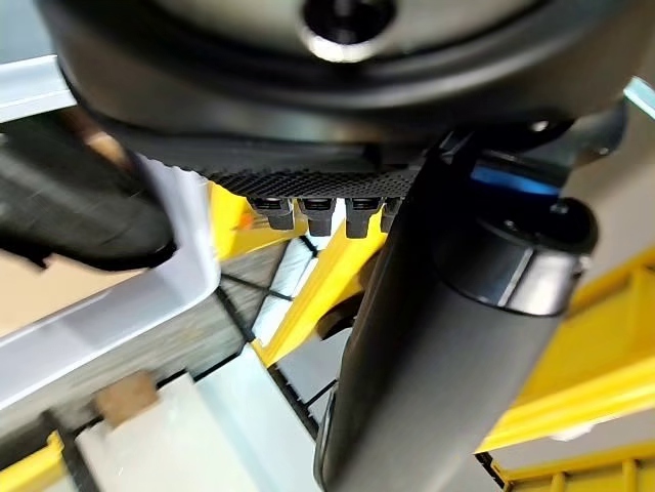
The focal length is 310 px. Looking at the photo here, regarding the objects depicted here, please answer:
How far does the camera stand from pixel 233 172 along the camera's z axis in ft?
0.241

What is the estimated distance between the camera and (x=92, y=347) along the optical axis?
436 mm

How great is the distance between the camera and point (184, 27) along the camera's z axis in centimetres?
4.0

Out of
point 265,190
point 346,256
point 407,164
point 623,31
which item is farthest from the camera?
point 346,256

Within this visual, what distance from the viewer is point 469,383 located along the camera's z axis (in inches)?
2.33

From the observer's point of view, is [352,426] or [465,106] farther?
[352,426]

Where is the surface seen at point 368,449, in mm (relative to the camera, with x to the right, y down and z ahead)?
(6, 44, 73)

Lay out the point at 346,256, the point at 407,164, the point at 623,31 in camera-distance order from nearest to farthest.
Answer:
the point at 623,31
the point at 407,164
the point at 346,256

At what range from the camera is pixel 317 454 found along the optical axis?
9.5cm

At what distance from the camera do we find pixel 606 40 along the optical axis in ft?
0.120

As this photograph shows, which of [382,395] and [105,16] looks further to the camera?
[382,395]

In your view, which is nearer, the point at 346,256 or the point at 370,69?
the point at 370,69

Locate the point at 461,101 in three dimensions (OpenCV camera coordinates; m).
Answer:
(0.017, -0.023, 0.045)

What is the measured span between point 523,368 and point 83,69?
8.7cm

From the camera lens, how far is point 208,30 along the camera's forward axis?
4.0cm

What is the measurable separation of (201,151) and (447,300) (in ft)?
0.170

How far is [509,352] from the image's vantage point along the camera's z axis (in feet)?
0.180

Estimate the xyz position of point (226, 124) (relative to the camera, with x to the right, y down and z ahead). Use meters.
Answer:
(-0.019, -0.022, 0.050)

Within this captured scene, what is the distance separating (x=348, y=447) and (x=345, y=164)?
2.62 inches

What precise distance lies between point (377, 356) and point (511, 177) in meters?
0.042

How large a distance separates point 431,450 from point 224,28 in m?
0.085

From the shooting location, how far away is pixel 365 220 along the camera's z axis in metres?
0.162
